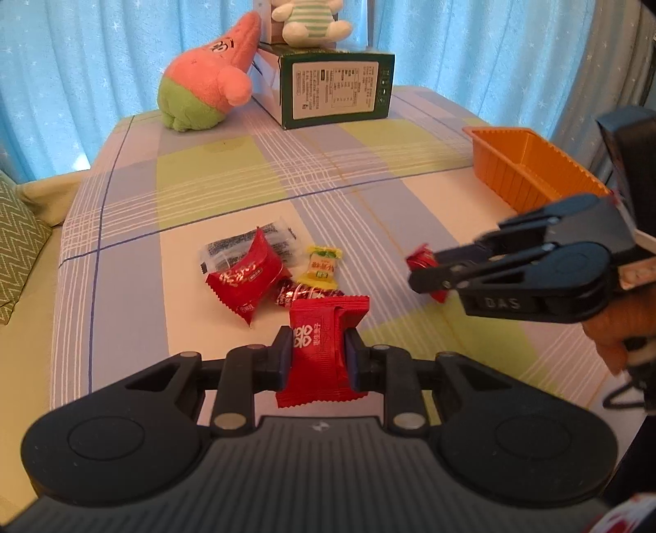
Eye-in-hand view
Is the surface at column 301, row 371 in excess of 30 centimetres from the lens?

No.

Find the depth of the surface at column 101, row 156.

Roughly 40.3 centimetres.

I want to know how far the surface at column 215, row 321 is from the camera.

It's 22.9 centimetres away.

